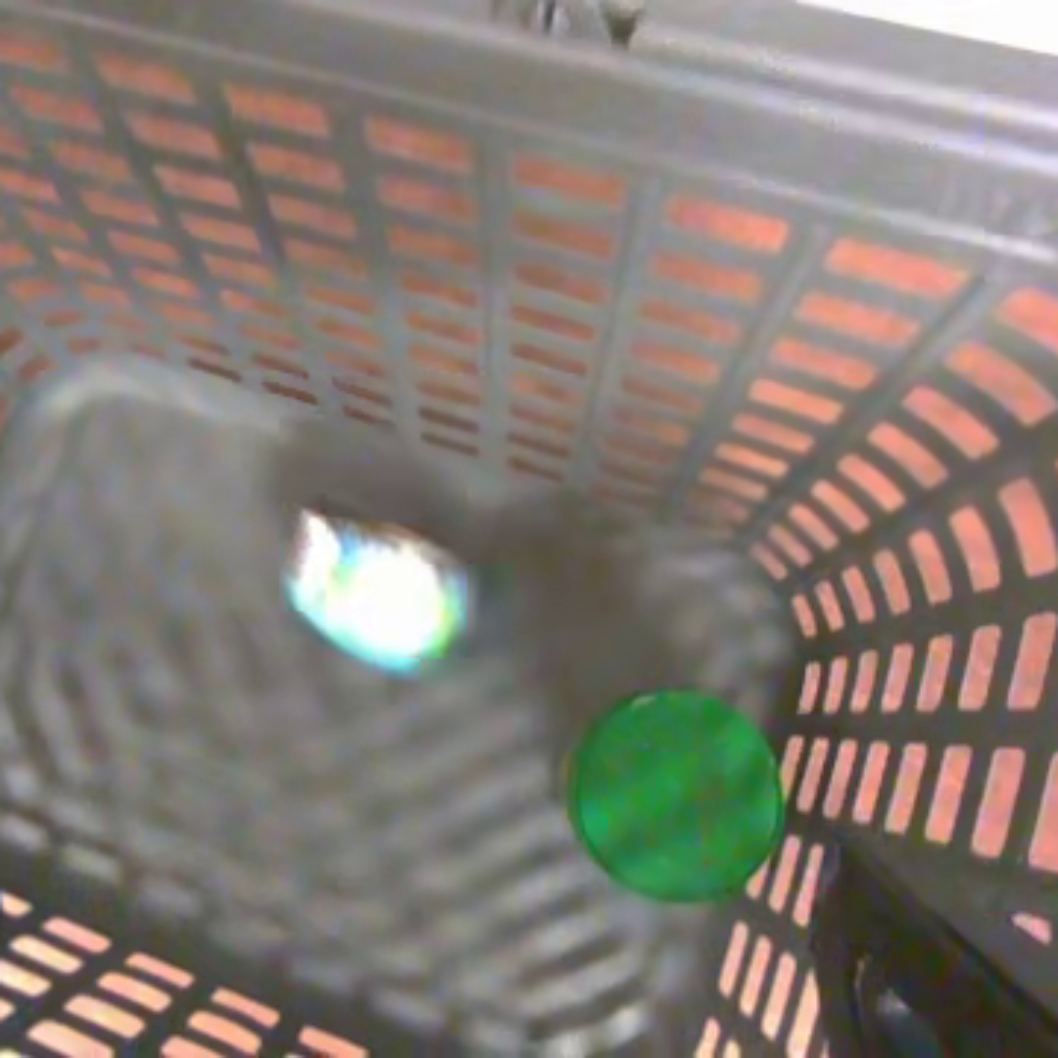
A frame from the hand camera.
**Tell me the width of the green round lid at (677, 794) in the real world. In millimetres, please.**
Around 69 mm.

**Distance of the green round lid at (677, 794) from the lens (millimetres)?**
Around 314 mm.

